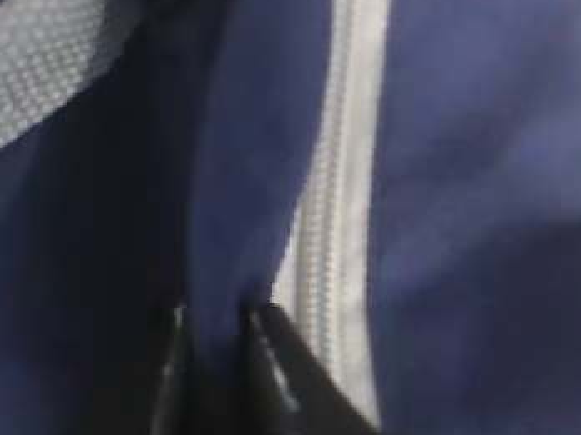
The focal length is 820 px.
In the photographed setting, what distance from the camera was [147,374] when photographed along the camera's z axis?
3.73 inches

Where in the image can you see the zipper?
[341, 109]

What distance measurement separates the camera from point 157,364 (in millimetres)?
97

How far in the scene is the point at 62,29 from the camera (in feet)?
0.42

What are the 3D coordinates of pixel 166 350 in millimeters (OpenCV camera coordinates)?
(-15, 16, 100)

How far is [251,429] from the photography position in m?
0.10

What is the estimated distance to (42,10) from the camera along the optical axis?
125 mm

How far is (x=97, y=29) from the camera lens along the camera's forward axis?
131 millimetres

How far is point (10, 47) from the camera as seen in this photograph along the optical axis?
0.407 feet

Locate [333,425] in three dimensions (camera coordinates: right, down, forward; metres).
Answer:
(0.004, 0.021, 0.087)

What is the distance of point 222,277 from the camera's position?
4.41 inches
